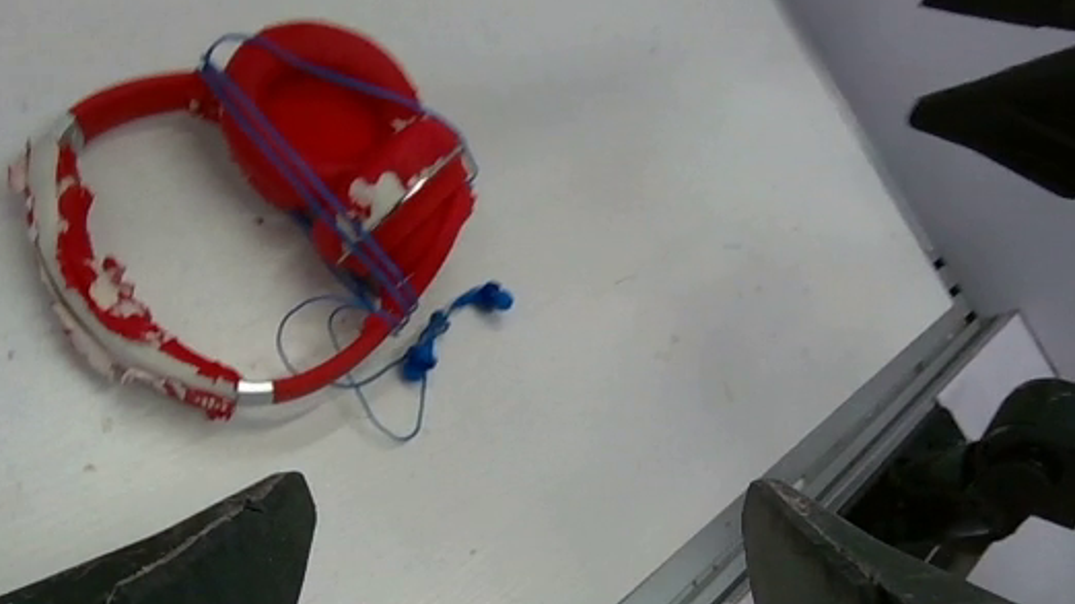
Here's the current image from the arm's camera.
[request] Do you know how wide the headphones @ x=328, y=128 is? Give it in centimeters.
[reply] 18.7
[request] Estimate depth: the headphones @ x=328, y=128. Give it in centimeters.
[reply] 36.6
